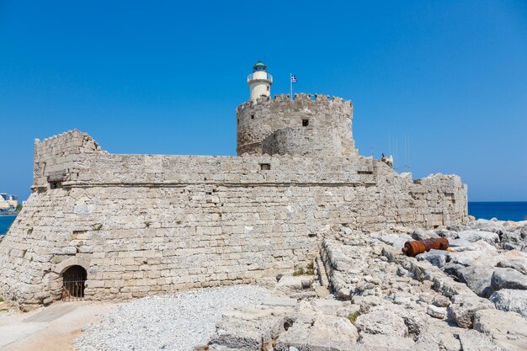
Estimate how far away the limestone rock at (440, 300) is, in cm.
663.9
